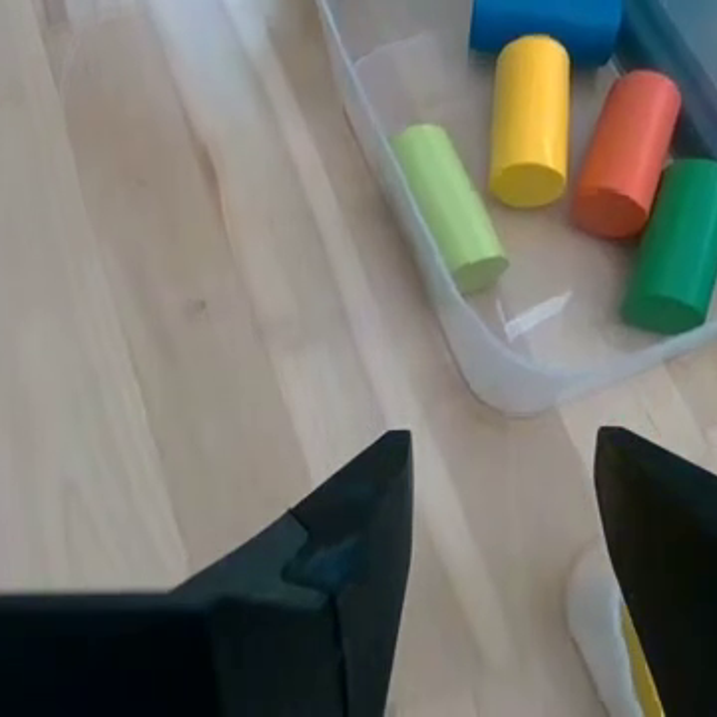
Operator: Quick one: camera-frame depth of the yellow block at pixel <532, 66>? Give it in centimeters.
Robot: 25.6
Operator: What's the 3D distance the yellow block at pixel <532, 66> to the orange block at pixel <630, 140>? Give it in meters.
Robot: 0.049
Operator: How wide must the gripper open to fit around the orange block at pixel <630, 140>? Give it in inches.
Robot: 1.2
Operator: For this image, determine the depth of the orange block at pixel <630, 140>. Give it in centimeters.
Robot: 24.9
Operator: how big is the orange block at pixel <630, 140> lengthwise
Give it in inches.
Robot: 2.7
